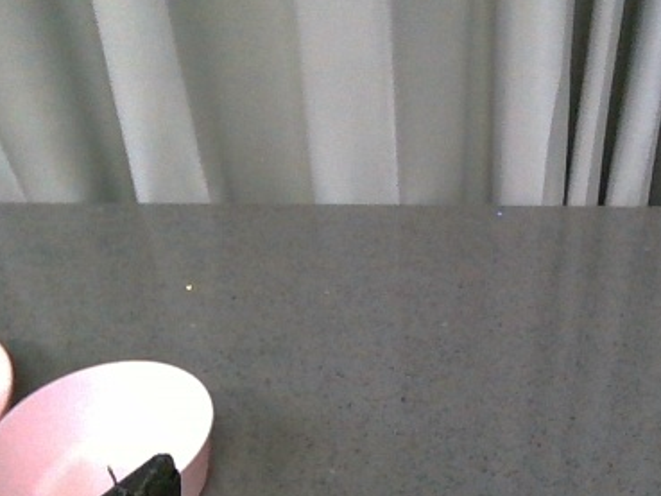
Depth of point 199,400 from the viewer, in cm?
41.2 centimeters

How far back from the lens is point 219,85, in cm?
71.1 centimeters

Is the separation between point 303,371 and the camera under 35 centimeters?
No

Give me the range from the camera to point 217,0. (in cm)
67.1 centimeters

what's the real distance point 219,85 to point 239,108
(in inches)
1.1 inches

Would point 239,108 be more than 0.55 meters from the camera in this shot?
Yes

